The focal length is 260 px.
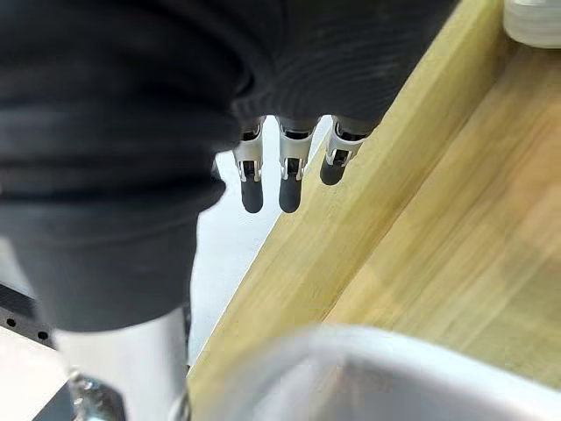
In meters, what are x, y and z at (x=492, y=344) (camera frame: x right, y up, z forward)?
(0.091, -0.051, 0.108)

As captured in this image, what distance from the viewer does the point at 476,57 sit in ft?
0.495

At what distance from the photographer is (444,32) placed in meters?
0.150

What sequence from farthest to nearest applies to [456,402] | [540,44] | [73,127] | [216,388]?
1. [216,388]
2. [540,44]
3. [456,402]
4. [73,127]

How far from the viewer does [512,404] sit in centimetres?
8.2

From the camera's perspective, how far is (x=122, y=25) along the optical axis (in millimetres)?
32

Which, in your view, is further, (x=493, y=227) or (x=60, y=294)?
(x=493, y=227)

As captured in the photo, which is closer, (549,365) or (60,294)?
(60,294)

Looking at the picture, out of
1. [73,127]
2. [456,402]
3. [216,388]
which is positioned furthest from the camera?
[216,388]

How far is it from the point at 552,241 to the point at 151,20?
0.475ft

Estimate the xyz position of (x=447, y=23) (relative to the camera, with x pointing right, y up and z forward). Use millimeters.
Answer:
(99, 111, 149)

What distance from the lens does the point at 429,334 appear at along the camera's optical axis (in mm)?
131

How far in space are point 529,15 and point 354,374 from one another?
0.180 meters

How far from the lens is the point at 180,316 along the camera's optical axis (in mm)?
56

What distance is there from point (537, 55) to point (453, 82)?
0.125 ft

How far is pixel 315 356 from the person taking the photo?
143 millimetres

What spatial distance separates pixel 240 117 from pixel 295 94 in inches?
0.67

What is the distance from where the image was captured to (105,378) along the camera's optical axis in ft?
0.159

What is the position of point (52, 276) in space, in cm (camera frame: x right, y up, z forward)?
(-3.5, -0.9, 4.2)

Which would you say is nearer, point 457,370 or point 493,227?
point 457,370

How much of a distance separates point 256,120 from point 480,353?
13.0 centimetres

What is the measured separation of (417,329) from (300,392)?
2.73 inches

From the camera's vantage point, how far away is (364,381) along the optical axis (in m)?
0.121
